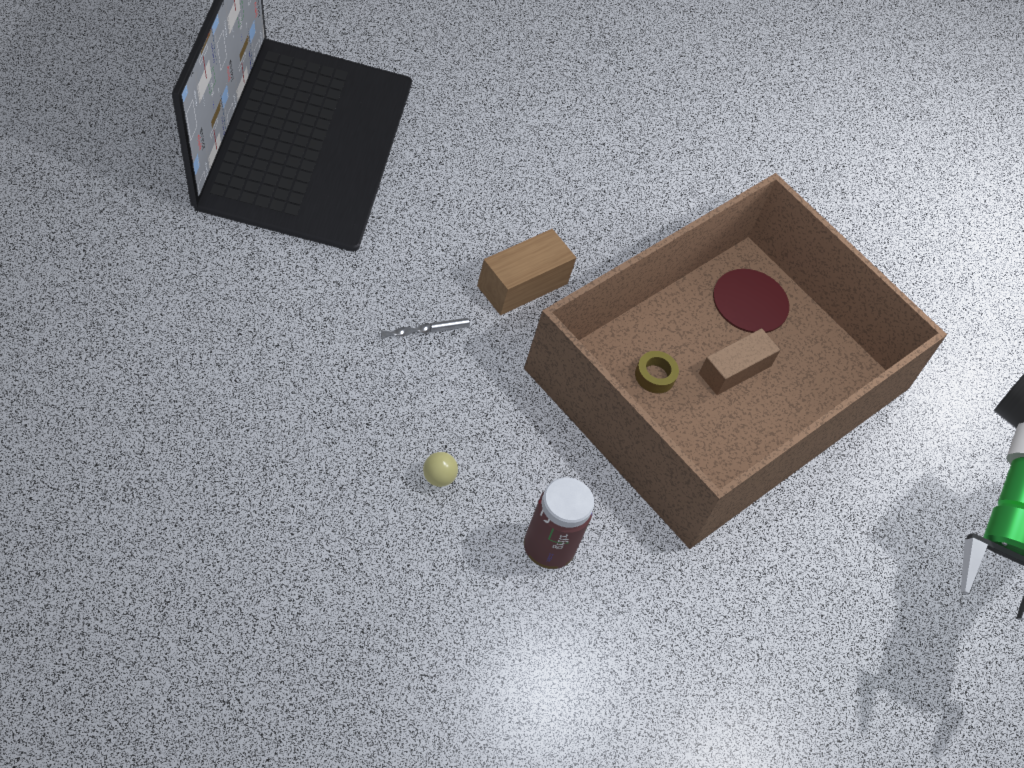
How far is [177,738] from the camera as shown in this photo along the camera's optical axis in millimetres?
1543

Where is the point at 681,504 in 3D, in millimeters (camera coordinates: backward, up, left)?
(-1737, -136, -191)

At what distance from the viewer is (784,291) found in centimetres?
200.1

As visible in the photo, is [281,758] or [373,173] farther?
[373,173]

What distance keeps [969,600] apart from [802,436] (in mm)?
290

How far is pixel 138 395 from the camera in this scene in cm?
175.3

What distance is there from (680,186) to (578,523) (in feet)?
2.058

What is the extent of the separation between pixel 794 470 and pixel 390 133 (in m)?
0.685

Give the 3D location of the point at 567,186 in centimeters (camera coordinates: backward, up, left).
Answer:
(-204.5, 26.3, -7.4)

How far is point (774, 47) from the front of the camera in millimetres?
2269

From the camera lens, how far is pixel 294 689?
159.3 centimetres

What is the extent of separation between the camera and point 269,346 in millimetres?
1822

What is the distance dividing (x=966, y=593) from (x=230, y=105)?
108.0 cm

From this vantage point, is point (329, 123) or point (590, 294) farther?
point (329, 123)

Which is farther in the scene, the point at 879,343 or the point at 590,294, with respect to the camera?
the point at 879,343

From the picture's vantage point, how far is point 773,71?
224.0 cm

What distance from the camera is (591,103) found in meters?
2.138
